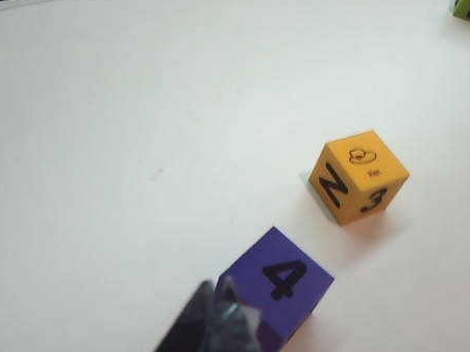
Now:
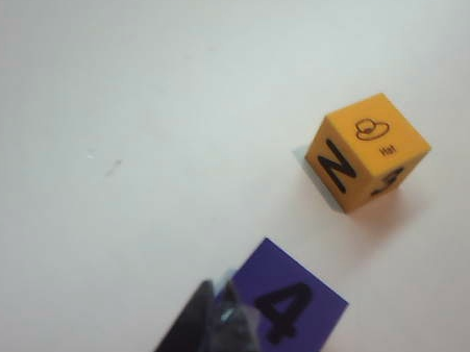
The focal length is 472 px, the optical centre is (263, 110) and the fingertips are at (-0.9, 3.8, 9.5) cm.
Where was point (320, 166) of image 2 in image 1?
[320, 186]
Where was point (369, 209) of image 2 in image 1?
[359, 224]
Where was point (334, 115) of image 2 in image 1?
[332, 143]
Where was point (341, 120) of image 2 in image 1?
[338, 147]
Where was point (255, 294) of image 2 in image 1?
[262, 264]
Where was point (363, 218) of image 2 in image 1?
[354, 230]
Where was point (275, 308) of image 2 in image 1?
[277, 275]
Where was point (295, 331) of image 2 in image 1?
[292, 293]
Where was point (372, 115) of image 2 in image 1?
[363, 145]
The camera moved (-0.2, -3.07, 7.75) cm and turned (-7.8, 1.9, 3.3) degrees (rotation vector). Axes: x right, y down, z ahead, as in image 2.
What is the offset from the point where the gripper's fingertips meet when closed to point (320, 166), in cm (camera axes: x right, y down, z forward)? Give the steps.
In image 1: (320, 186)
Lens distortion: small
Without the rotation = (320, 186) rotated by (7.8, -1.9, -3.3) degrees = (306, 118)
Disparity in y = 118 - 166 = -48 px
Pixels from centre = 118 - 110 = 8 px
Depth = (focal length * move down - pixels from centre * move ahead) / disparity = (472 * (-3.07) - 8 * 7.75) / (-48) = (-1449.04 - 62) / (-48) = -1511.04 / (-48) = 31.5 cm
Right of the camera = (x - centre x) * depth / focal length = (320 - 263) * 31.5 / 472 = 3.8 cm
Down from the camera = (y - centre y) * depth / focal length = (166 - 110) * 31.5 / 472 = 3.7 cm
From the fingertips = (right, down, depth) - fingertips = (3.8, 3.7, 31.5) - (-0.9, 3.8, 9.5) = (4.7, -0.1, 22.0) cm
Would closing now pinch that exact spot? no
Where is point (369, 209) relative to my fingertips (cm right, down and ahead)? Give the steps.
In image 1: (359, 224)
Lens distortion: small
Without the rotation = (359, 224) rotated by (7.8, -1.9, -3.3) degrees = (345, 152)
Disparity in y = 152 - 209 = -57 px
Pixels from centre = 152 - 110 = 42 px
Depth = (focal length * move down - pixels from centre * move ahead) / disparity = (472 * (-3.07) - 42 * 7.75) / (-57) = (-1449.04 - 325.5) / (-57) = -1774.54 / (-57) = 31.1 cm
Right of the camera = (x - centre x) * depth / focal length = (369 - 263) * 31.1 / 472 = 7.0 cm
Down from the camera = (y - centre y) * depth / focal length = (209 - 110) * 31.1 / 472 = 6.5 cm
From the fingertips = (right, down, depth) - fingertips = (7.0, 6.5, 31.1) - (-0.9, 3.8, 9.5) = (7.9, 2.7, 21.6) cm
Would closing now pinch that exact spot? no
